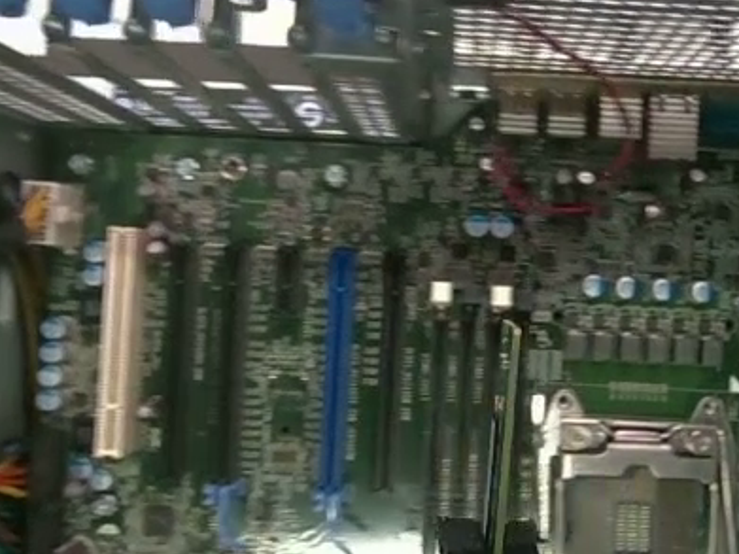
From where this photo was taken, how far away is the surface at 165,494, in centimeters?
30.0

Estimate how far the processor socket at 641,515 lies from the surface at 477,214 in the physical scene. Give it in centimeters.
13.2

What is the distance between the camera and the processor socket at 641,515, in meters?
0.276

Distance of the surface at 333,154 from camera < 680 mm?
yep

